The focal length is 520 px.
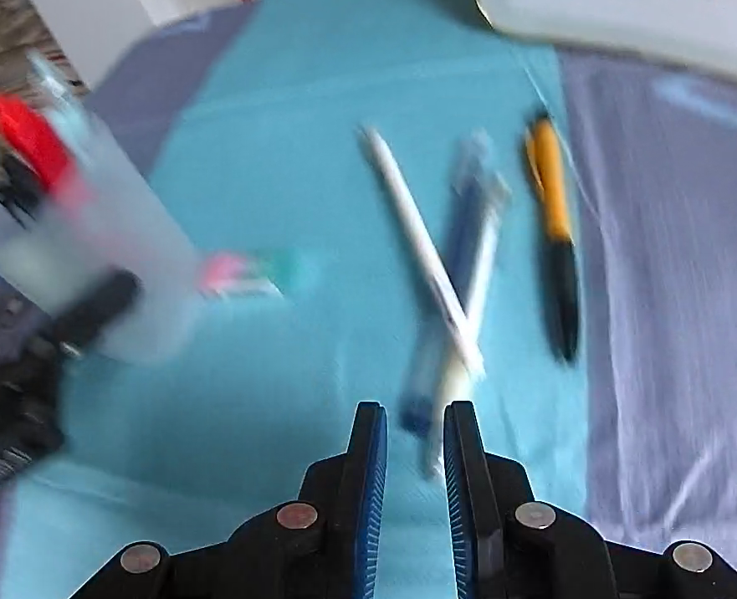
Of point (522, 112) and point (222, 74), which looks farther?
point (222, 74)

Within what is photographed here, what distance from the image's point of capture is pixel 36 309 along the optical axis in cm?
27.2

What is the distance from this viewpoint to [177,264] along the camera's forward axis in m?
0.216

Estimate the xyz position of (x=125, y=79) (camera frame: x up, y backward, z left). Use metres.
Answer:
(0.203, -0.416, 0.233)

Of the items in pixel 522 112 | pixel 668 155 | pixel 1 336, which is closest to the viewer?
pixel 668 155

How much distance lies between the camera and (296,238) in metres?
0.238

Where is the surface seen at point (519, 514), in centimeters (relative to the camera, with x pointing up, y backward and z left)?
(-3.6, -7.8, -2.4)

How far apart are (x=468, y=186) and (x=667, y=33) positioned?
153 millimetres

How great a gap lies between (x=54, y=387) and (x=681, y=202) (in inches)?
9.78

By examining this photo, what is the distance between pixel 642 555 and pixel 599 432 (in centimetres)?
9.1

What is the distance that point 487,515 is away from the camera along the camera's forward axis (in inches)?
3.09

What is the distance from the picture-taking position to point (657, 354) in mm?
160

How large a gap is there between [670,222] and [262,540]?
19.2 cm

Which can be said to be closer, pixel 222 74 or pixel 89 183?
pixel 89 183

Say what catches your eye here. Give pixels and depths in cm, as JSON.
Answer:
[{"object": "orange-black pen", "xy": [553, 232], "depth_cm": 19.1}, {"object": "cup", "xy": [84, 248], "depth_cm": 16.9}, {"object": "white pen", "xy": [420, 248], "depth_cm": 20.8}]

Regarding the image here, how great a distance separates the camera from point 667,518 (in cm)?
13.0

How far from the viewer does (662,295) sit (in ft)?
0.558

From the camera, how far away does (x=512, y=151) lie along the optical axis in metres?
0.229
